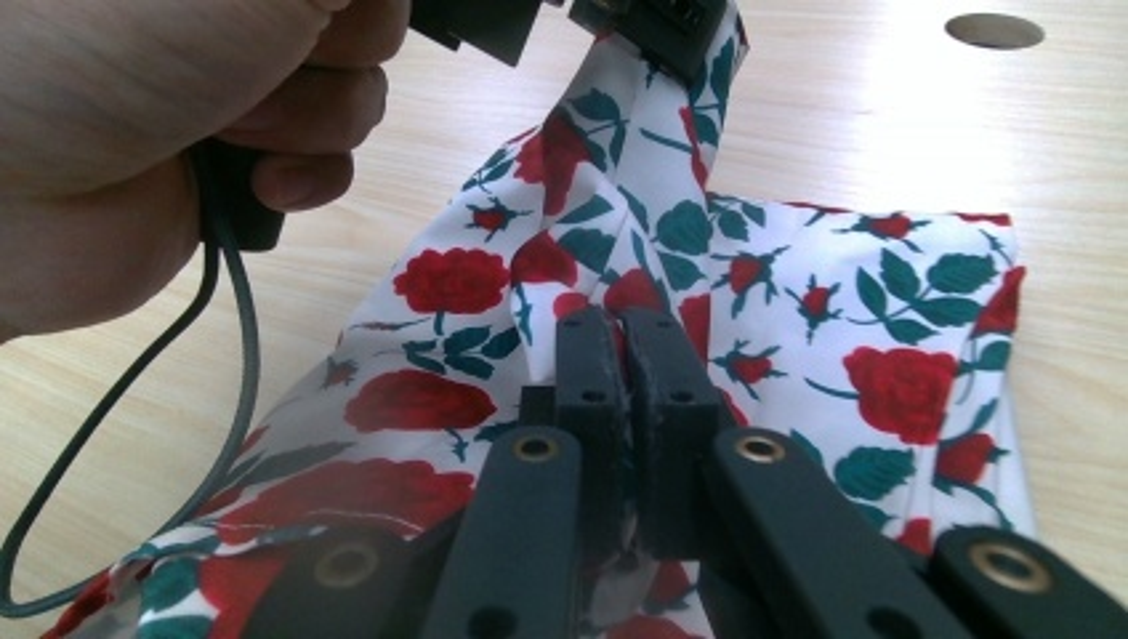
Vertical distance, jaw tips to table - 7.1 cm
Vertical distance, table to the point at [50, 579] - 0.0 cm
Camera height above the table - 16.0 cm
